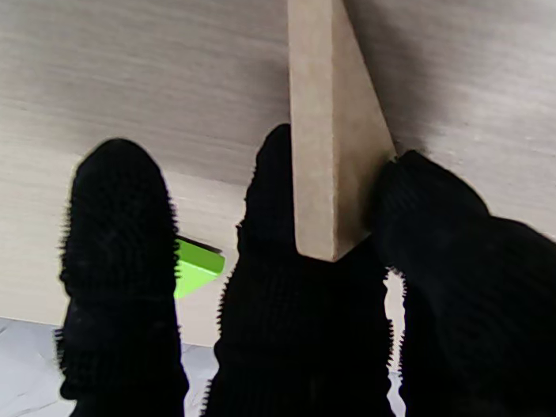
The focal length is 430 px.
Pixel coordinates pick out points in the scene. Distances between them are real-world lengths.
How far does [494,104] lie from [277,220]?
0.05m

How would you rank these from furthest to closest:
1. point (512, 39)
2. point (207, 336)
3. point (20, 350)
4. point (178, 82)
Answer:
point (20, 350)
point (207, 336)
point (178, 82)
point (512, 39)

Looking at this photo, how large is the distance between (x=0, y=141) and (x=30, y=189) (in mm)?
28

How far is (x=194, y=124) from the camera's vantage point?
0.350ft

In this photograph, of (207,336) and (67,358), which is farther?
(207,336)

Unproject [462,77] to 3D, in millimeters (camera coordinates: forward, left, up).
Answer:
(80, -35, 25)

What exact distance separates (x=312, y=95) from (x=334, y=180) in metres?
0.01

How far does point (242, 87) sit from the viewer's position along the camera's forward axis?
9.3 cm

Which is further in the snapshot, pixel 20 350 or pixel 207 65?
pixel 20 350

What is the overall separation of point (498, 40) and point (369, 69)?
23mm

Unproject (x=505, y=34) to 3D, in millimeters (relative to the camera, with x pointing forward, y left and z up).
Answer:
(70, -39, 30)

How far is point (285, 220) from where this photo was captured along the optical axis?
0.294ft

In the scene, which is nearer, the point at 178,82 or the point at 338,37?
the point at 338,37

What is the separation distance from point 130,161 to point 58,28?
0.03 m

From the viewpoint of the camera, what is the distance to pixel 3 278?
256mm

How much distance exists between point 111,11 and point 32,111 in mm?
44

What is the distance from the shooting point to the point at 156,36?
85mm

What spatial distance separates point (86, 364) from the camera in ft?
0.26

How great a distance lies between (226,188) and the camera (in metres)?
0.13

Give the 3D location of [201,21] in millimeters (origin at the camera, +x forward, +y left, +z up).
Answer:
(80, 13, 33)

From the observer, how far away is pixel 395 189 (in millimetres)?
76

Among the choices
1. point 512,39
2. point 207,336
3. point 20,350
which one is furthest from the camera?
point 20,350

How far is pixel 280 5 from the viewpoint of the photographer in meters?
0.07
